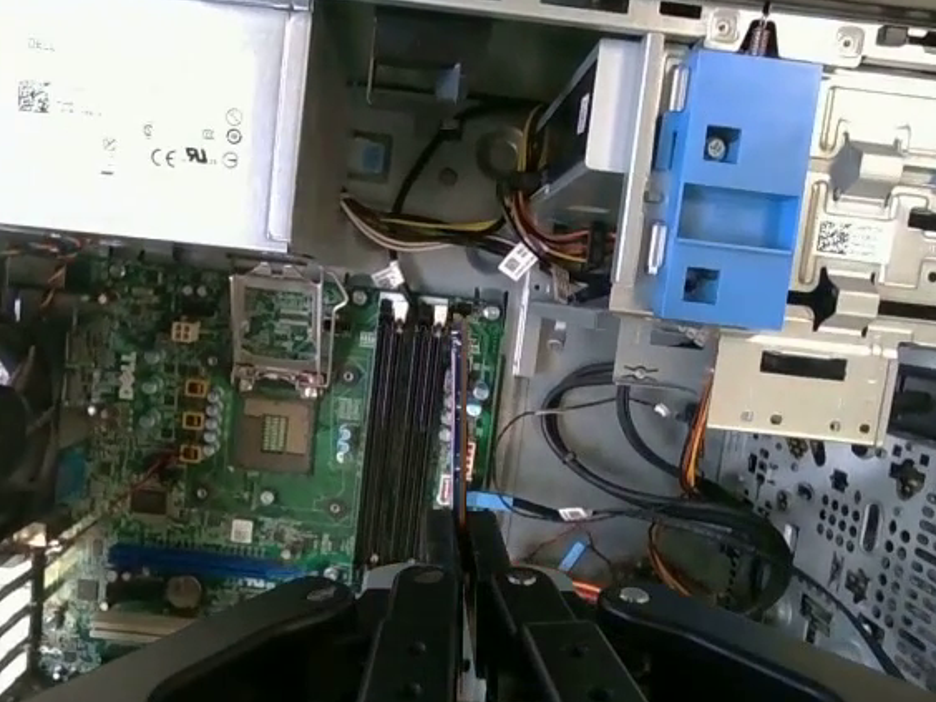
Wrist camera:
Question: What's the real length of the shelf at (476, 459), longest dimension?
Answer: Can't see any shelf.

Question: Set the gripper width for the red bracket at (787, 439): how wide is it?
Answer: Red bracket not visible.

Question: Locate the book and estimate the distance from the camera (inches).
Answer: Not in view.

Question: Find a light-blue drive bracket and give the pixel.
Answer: (721, 180)

